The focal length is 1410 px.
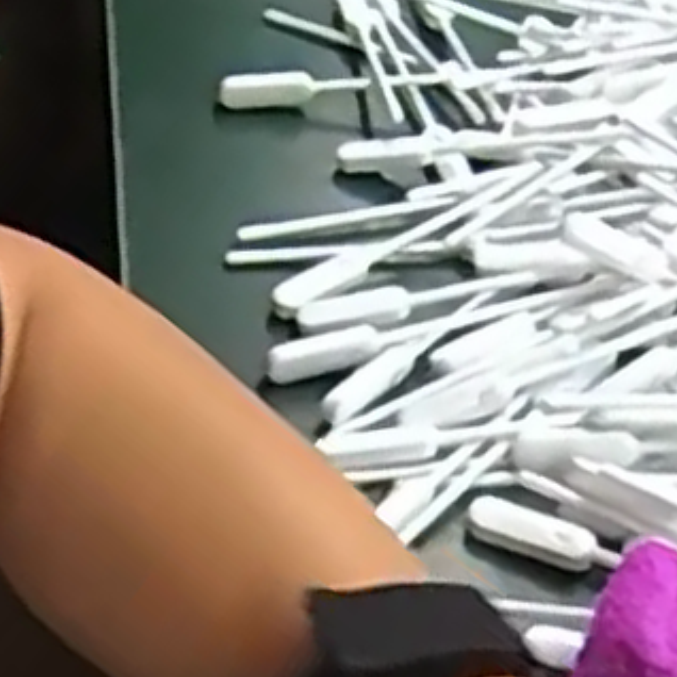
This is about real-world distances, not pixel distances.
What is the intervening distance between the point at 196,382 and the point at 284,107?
336mm

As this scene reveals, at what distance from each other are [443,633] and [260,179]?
38.0cm

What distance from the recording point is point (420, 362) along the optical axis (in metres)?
0.557

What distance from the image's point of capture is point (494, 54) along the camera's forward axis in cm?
67.5

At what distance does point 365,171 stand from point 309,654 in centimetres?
37.4

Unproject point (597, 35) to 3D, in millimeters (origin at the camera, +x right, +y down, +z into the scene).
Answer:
(124, -145, 669)

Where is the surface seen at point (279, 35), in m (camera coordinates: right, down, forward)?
(-0.030, -0.157, 0.721)

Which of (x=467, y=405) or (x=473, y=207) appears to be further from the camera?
(x=473, y=207)

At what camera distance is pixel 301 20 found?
0.723 m

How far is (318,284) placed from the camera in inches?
22.82

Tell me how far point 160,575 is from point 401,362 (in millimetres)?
238

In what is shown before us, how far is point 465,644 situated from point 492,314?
26.8 centimetres

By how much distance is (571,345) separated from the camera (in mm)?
545

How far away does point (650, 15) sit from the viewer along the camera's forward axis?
67.2 centimetres

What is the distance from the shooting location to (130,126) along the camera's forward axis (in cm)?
65.8

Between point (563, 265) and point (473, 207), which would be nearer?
point (563, 265)

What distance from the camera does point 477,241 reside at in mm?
600

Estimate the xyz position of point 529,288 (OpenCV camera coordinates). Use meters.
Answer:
(0.075, -0.020, 0.559)

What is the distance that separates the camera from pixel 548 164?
2.055 feet

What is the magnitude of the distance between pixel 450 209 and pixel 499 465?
138mm
